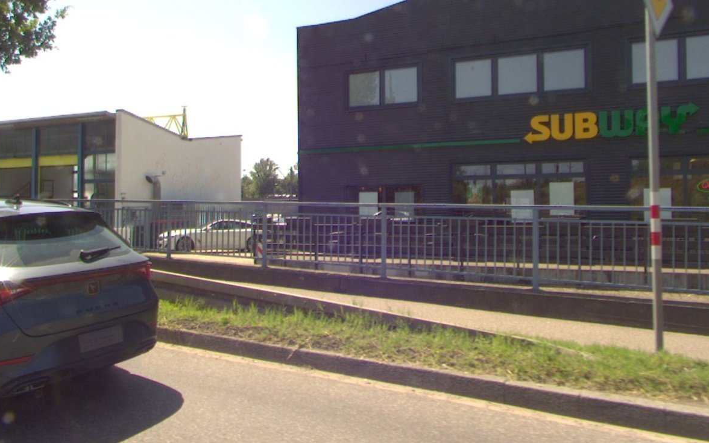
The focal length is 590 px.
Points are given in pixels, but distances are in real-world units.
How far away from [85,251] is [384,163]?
1421cm

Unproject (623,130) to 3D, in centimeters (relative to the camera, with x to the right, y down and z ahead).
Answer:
(680, -224, 1544)

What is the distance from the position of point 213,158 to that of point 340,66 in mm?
17721

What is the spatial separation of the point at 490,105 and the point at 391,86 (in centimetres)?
303

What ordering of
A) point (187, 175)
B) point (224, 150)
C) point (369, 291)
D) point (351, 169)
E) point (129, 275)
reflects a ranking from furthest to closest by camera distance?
1. point (224, 150)
2. point (187, 175)
3. point (351, 169)
4. point (369, 291)
5. point (129, 275)

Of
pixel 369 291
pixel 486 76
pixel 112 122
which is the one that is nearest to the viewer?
pixel 369 291

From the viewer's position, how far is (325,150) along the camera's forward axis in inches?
724

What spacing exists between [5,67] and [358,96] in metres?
10.0

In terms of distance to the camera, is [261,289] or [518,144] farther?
[518,144]

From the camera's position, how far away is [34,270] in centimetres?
353

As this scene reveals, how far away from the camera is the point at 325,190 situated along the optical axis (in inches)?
728

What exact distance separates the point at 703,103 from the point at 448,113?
6.17 meters

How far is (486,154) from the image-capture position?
658 inches

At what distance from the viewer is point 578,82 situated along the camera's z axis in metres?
16.0

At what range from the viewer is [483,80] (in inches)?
663

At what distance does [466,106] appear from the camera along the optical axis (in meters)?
16.9

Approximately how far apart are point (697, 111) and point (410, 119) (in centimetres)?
713

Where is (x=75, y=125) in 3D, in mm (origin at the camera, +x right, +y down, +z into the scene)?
(-13797, -4536, 28178)

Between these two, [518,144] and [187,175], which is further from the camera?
[187,175]

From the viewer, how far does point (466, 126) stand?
16887 mm

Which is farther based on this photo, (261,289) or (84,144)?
(84,144)

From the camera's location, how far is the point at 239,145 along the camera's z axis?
121 feet

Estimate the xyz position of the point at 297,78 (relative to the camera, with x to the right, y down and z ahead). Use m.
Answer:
(-1.85, -4.43, 18.77)
